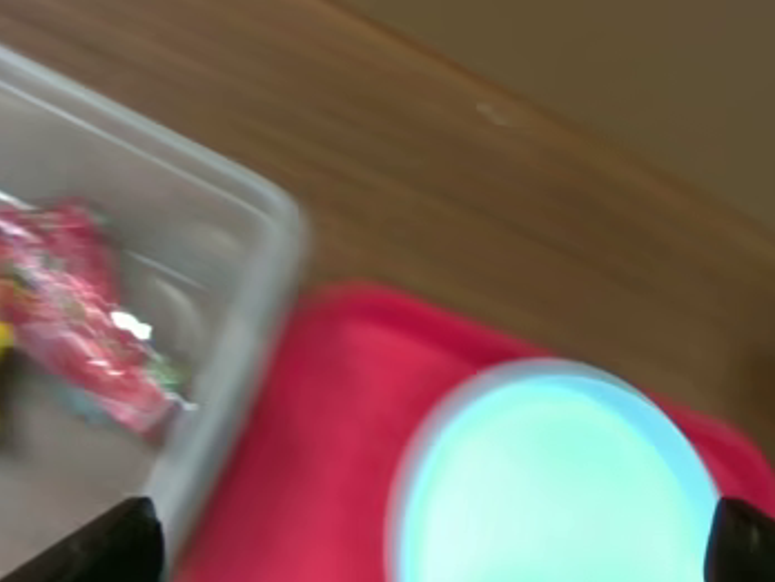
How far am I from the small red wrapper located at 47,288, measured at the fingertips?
26.2 cm.
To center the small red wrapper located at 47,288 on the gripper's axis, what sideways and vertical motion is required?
16.3 cm left, 6.3 cm down.
